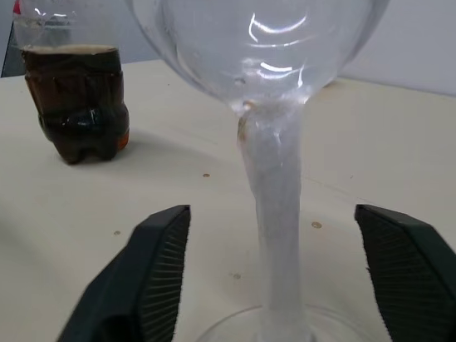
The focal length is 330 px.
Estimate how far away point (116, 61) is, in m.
0.250
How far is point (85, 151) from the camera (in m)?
0.248
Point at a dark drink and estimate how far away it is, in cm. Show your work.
Position in the image: (76, 101)
Edge pixels: (70, 46), (84, 157)
Apparent size = sqrt((84 - 70)**2 + (157 - 46)**2) = 112 px
Real size ~ 8.0 cm
Depth = focal length * real size / apparent size = 330 * 8.0 / 112 = 23.6 cm
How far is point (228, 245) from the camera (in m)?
0.148
